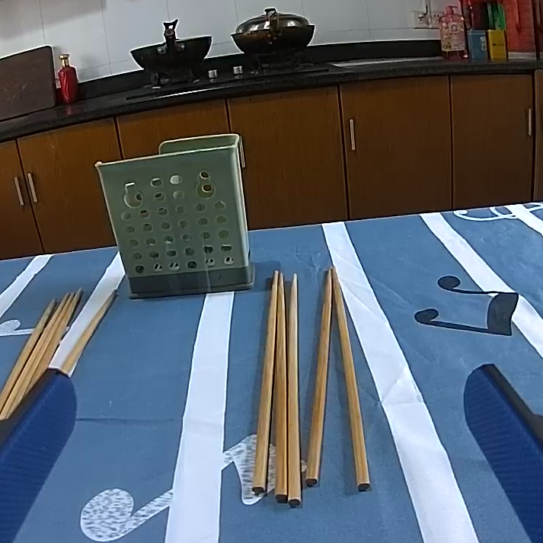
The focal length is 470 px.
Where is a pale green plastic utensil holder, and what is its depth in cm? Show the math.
Position in the image: (174, 205)
Endpoints: (111, 224), (244, 210)
Size in pixels = √((244 - 111)² + (224 - 210)²) = 134 px
True size ≈ 12.8 cm
Distance from the camera = focal length × true size / size in pixels = 470 × 12.8 / 134 = 44.9 cm
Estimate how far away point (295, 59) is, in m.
1.723
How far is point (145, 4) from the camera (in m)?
1.801
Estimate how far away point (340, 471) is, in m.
0.237
